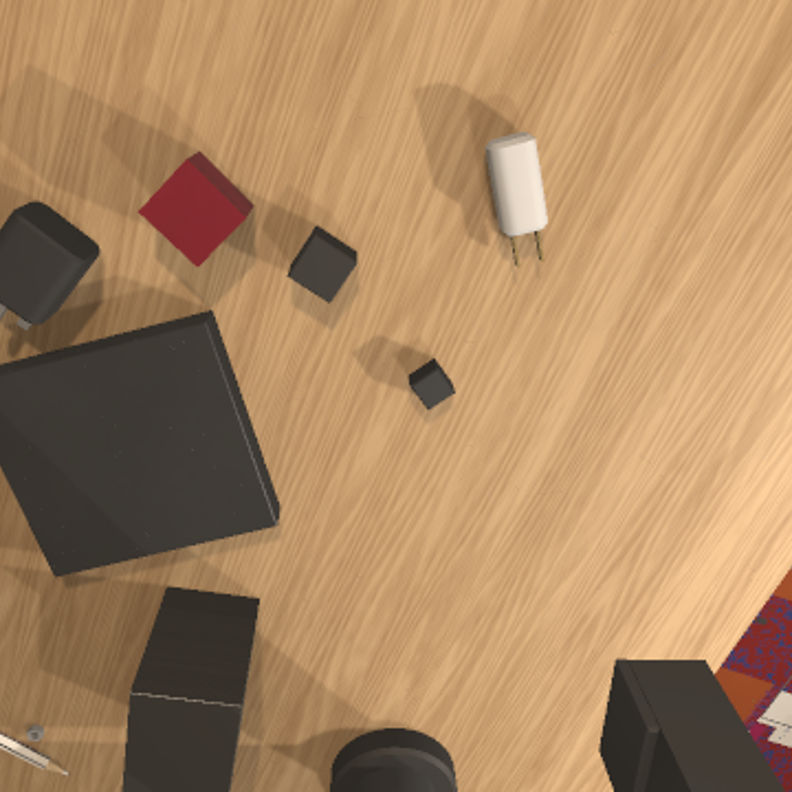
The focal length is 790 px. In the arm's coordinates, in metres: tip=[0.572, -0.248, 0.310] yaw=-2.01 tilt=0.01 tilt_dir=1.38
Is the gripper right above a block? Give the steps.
Block: pixel (324, 265)
Going straight down, the gripper lands at: (325, 266)
Error right in the picture ≈ 0.000 m
Error up in the picture ≈ 0.000 m
Picture right, in the arm's axes = (cos(yaw), sin(yaw)) = (cos(-2.01), sin(-2.01)) = (-0.425, -0.905)
Picture up, in the arm's axes = (-sin(yaw), cos(yaw)) = (0.905, -0.425)
Move = error right * picture right + error up * picture up = 0.000 * (-0.425, -0.905) + 0.000 * (0.905, -0.425) = (0.000, 0.000) m
Goal = tip + move = (0.572, -0.248) + (0.000, 0.000) = (0.572, -0.248) m
Length of the move = sqrt(0.000^2 + 0.000^2) = 0.000 m
Lined up (within 0.02 m)? 0.000 < 0.02, so yes
